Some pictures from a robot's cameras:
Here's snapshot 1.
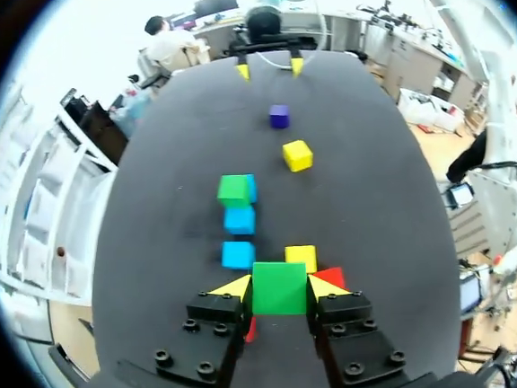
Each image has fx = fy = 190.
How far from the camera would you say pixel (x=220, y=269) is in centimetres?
23.0
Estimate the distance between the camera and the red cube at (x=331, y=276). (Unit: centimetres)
17.7
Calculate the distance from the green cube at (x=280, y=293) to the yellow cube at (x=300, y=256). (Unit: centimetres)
10.7
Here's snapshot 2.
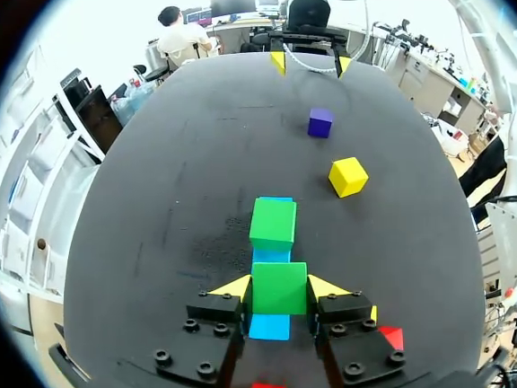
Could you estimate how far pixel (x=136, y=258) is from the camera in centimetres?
17.8
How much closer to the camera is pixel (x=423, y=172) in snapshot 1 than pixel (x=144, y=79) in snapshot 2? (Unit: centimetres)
125.1
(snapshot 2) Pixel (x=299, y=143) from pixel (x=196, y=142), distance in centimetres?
14.9
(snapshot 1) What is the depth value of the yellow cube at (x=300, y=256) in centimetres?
19.4
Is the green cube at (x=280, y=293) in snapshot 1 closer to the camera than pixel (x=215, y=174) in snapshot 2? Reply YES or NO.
YES
